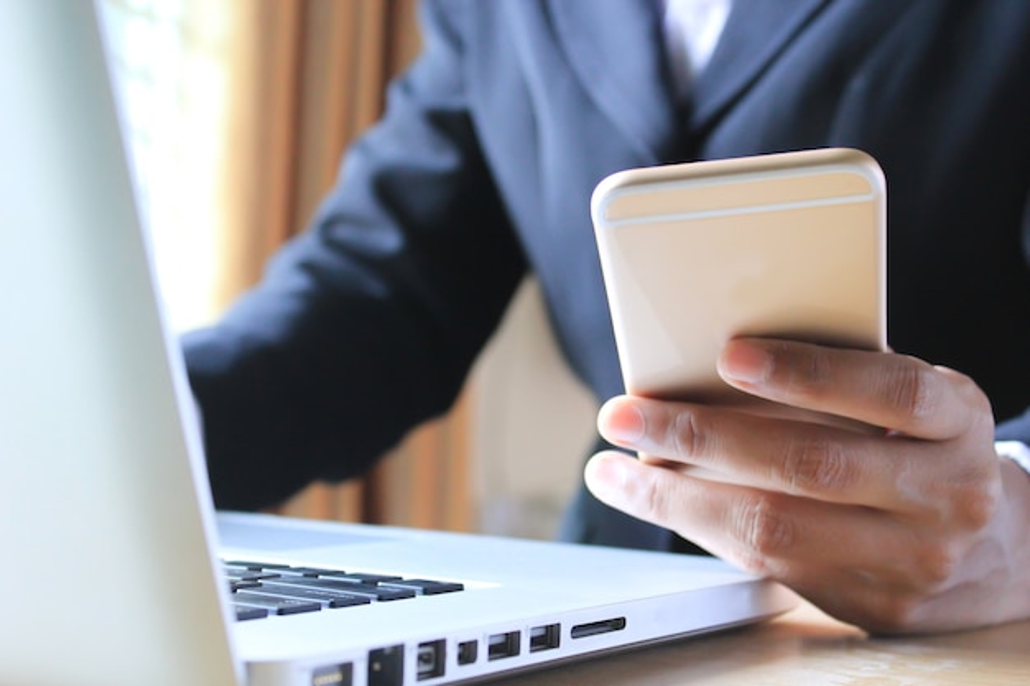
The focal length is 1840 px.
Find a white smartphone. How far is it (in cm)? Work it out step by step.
Pixel: (739, 260)
Edges: (607, 296), (884, 221)
Size in pixels = sqrt((884 - 607)^2 + (296 - 221)^2) = 287 px
True size: about 6.8 cm
Depth = focal length * true size / size in pixels = 1840 * 6.8 / 287 = 43.6 cm
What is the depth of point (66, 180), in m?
0.306
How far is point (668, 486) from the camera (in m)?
0.480
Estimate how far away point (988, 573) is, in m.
0.482
